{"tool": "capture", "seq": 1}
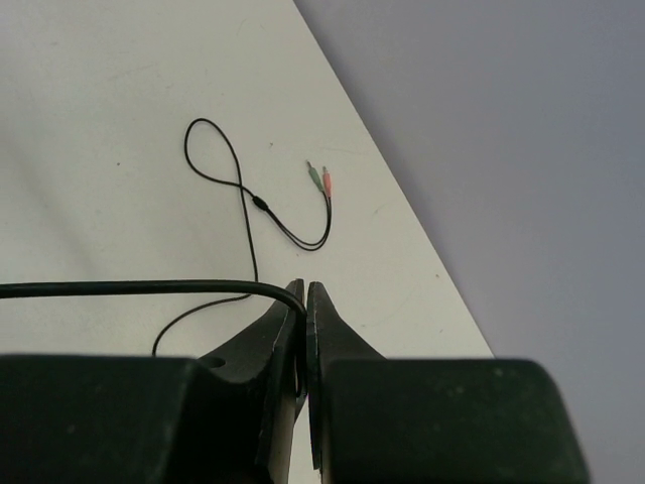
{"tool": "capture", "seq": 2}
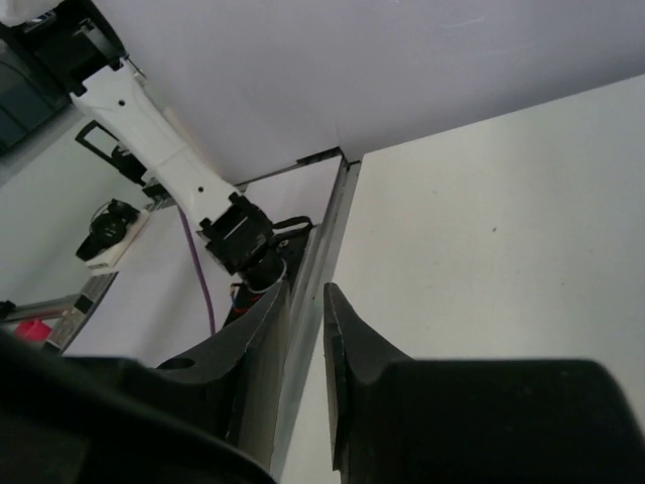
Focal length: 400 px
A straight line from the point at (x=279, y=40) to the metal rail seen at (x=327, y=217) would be 299 mm long.
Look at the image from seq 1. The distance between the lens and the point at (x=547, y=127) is 427 mm.
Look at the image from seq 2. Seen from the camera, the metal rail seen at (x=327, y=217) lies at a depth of 653 mm.
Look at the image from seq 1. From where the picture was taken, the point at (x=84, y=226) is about 390 mm away.
